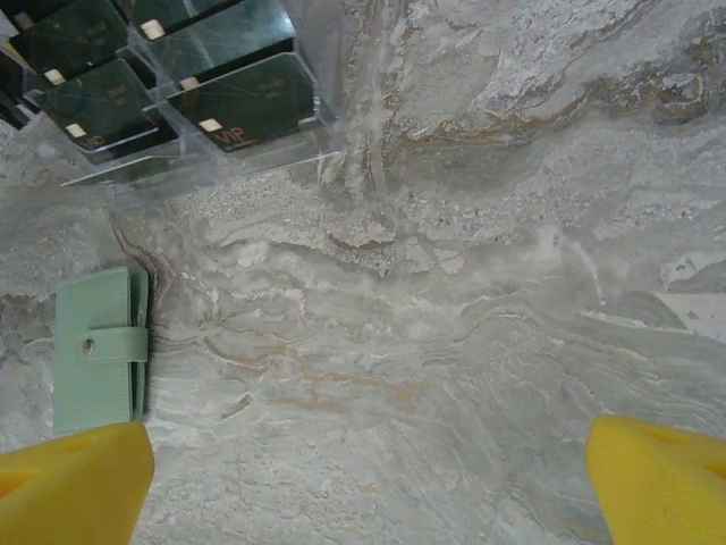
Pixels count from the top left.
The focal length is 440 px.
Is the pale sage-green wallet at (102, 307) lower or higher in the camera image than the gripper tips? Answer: Higher
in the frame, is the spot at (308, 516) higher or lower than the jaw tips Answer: Lower
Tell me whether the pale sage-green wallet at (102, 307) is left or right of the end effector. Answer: Left
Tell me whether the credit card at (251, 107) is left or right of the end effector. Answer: Left
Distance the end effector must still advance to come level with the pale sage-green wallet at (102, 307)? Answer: 187 mm
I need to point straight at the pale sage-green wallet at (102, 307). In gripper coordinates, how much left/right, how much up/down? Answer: 175 mm left / 74 mm down
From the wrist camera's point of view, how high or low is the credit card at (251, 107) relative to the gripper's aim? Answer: 51 mm up
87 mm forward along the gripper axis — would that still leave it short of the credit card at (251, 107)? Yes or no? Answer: Yes
